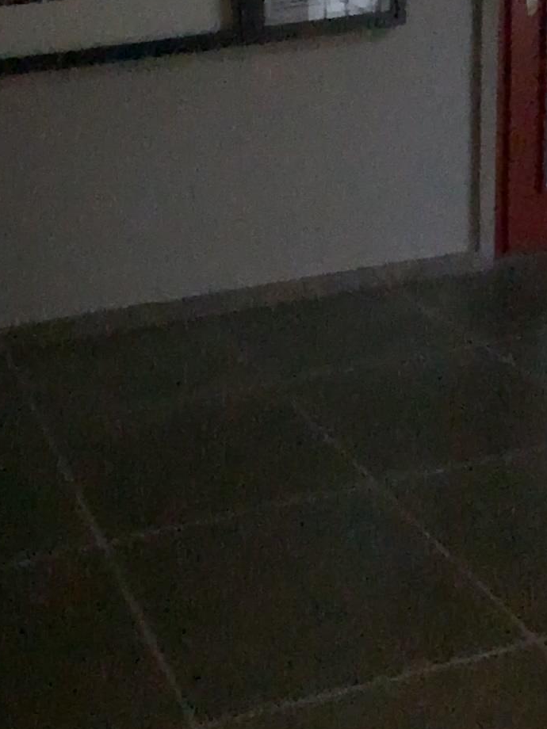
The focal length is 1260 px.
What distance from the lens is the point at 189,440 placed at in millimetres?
3324

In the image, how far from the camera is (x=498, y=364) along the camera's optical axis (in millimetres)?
3716

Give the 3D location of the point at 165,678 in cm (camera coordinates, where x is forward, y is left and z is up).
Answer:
(235, 20, -58)

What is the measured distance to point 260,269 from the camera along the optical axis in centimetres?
427

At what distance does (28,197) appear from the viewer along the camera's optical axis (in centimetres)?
391

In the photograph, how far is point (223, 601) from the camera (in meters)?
2.60

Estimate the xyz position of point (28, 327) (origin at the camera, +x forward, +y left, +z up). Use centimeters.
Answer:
(404, 79, 12)

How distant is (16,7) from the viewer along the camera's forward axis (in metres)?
3.68

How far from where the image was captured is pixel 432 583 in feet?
8.65

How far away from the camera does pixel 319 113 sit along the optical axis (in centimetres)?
416

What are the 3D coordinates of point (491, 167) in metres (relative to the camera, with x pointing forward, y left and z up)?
(4.45, -0.76, 0.69)

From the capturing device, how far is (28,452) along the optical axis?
3.30m
